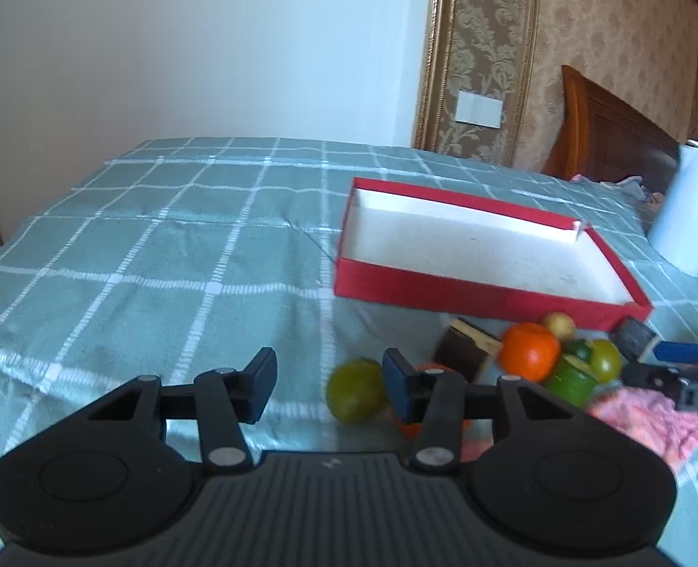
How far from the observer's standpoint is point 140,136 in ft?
2.33

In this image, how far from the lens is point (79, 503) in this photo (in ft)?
0.12

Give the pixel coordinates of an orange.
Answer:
(429, 365)

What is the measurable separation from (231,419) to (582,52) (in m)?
1.55

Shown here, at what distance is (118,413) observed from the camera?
75 millimetres

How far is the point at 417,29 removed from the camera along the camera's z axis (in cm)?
72.9

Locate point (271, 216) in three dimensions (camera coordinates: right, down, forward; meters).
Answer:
(-0.081, -0.071, 0.361)

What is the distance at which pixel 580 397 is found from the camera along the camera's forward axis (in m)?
0.17

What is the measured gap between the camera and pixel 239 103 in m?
0.75

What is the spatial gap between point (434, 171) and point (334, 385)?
0.50 m

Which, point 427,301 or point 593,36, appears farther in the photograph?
point 593,36

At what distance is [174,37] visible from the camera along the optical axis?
1.969ft

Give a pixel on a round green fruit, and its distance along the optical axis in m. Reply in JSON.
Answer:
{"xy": [355, 389], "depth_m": 0.166}

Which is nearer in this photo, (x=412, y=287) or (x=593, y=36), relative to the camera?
(x=412, y=287)

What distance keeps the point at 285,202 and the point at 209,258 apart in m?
0.14

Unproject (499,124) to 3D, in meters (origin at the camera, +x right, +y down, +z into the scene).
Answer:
(0.460, -0.473, 0.928)

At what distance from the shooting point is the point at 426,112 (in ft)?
2.71

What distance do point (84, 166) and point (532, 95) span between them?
54.17 inches

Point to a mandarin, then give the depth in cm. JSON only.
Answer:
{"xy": [529, 351], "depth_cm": 19.5}

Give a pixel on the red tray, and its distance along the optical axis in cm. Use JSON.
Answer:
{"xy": [484, 296], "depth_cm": 24.9}

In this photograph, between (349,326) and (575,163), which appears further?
(575,163)
